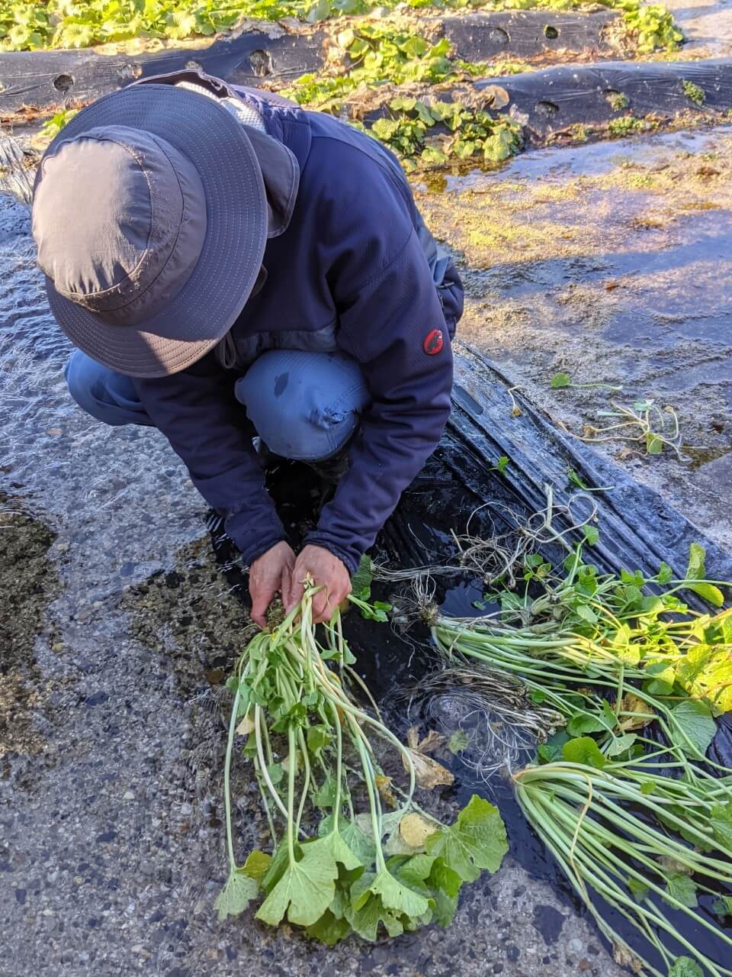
The vector from the blue pants at pixel (264, 394) to the jacket sleeve at pixel (394, 398) has a length of 0.7 ft.
distance from the wide-brim bucket hat at pixel (177, 241) to the surface at (495, 707) is roughly 2.6 ft
The picture puts the jacket sleeve at pixel (394, 398) at a depth of 4.8 ft.
The distance from the camera to the blue pants at pixel (264, 394) is 5.1 ft.
The depth of the bundle of wasabi plants at pixel (330, 794) is 4.4 ft.
Between the wide-brim bucket hat at pixel (177, 241) and the person bending over at pixel (251, 305), the lens is nearest to the wide-brim bucket hat.
The distance from the camera to the surface at (162, 318) comes out to 4.0 ft.
Measured from the camera, the surface at (203, 788) is 4.6 ft away.
